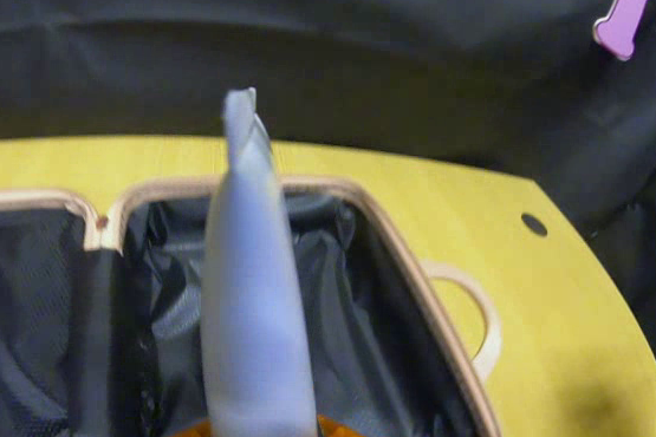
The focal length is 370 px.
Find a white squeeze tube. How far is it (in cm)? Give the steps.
Location: (255, 307)
Edge pixels: (200, 316), (302, 304)
Span in the image = √((302 - 200)² + (316 - 304)²) = 103 px
Actual span ≈ 2.9 cm
Distance from the camera = focal length · actual span / span in the image = 370 · 2.9 / 103 = 10.4 cm
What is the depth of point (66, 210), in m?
0.256
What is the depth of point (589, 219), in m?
0.694
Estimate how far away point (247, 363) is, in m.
0.095
